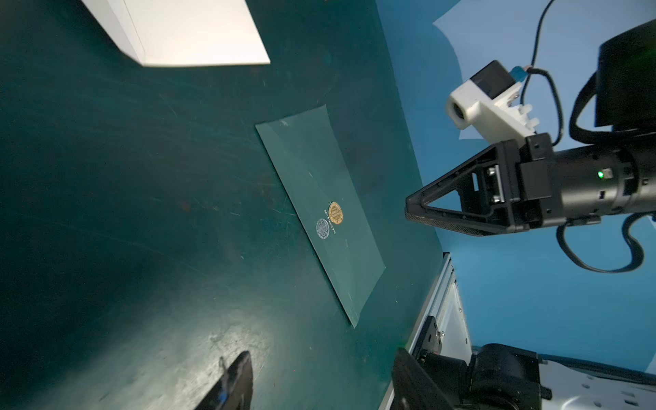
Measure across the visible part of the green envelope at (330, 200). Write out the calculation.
Physical span ≈ 21.6 cm
Opposite edges: (290, 116), (372, 288)
Span in pixels = √((372 - 290)² + (288 - 116)²) = 191 px
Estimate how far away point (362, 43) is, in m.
0.36
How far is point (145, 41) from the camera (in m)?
0.14
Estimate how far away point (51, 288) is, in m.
0.10
